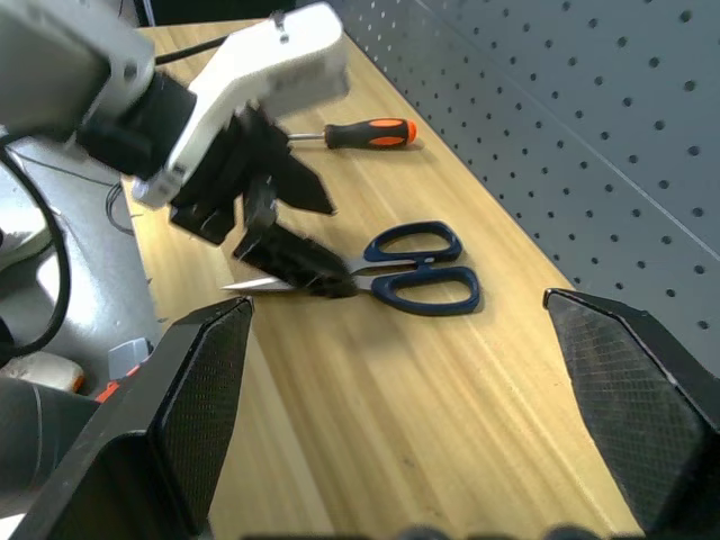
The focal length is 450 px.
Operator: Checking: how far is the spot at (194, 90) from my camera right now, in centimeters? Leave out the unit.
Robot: 21.3
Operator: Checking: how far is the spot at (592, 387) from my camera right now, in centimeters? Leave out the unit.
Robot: 8.7
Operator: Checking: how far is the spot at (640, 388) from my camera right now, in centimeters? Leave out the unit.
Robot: 7.2
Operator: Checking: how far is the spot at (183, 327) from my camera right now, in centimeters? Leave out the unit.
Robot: 8.3
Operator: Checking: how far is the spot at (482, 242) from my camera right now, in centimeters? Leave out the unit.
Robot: 35.5
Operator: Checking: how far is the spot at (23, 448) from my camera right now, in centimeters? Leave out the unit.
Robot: 29.7
